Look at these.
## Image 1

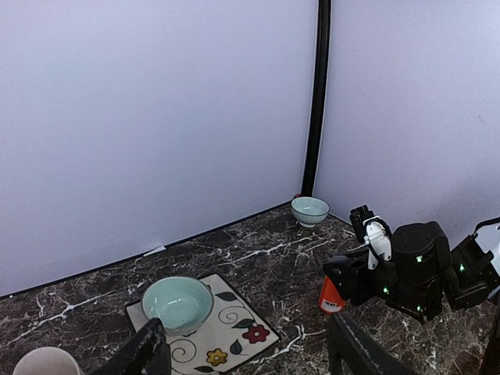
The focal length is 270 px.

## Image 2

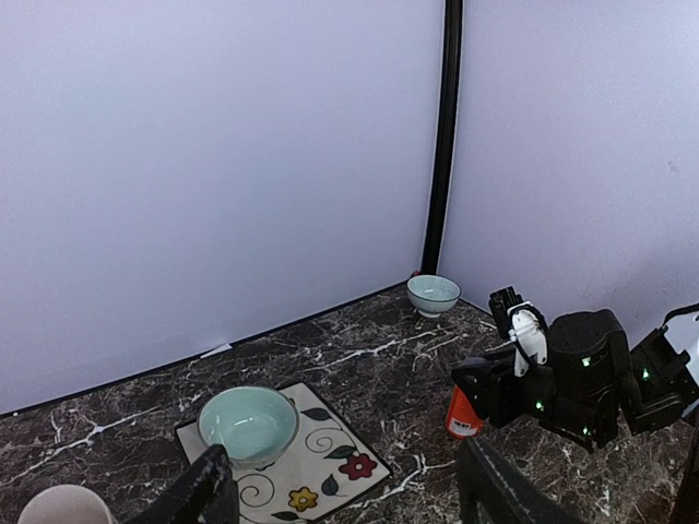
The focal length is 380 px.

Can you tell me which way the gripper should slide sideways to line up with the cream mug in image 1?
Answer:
Left.
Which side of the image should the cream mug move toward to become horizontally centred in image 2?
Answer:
Right.
